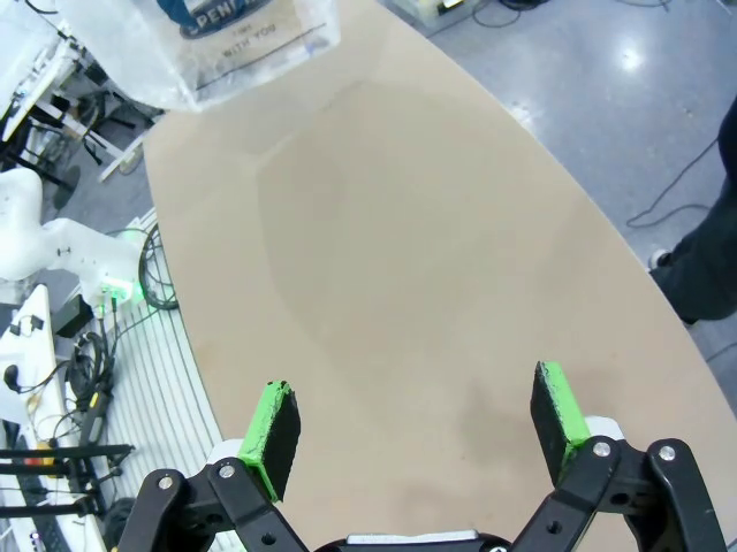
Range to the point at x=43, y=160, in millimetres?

1817mm

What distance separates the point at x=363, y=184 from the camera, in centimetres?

59.8cm

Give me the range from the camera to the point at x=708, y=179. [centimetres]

110.9cm

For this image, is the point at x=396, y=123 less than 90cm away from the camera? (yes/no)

yes

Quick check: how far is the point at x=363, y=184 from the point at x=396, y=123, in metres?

0.117m

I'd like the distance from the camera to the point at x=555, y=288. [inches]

18.7in

